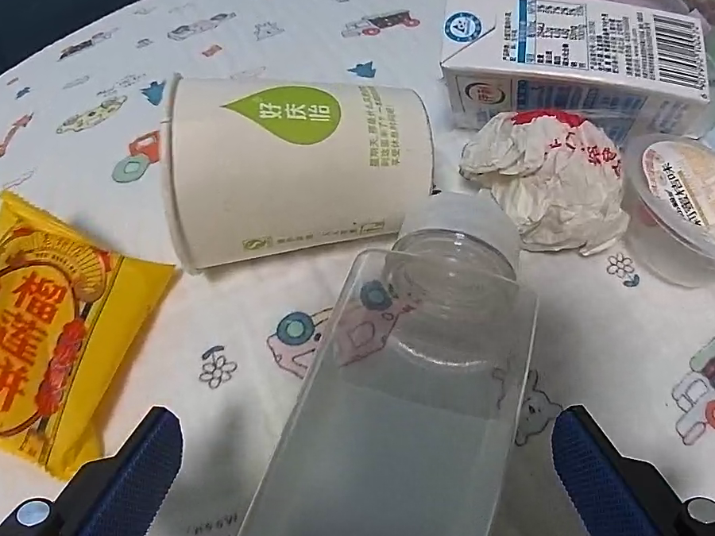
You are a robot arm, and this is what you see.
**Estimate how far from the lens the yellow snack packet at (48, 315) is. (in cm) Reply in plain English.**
The estimated depth of the yellow snack packet at (48, 315) from the camera is 14.5 cm.

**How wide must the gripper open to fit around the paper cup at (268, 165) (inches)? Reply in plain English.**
The paper cup at (268, 165) measures 2.1 in across.

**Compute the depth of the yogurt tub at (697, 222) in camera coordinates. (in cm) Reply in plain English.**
Seen from the camera, the yogurt tub at (697, 222) lies at a depth of 15.0 cm.

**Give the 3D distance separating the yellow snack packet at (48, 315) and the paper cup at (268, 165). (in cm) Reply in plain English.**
The Euclidean distance from the yellow snack packet at (48, 315) to the paper cup at (268, 165) measures 9.5 cm.

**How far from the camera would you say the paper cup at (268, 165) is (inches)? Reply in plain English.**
Measured from the camera, the paper cup at (268, 165) is 5.4 in away.

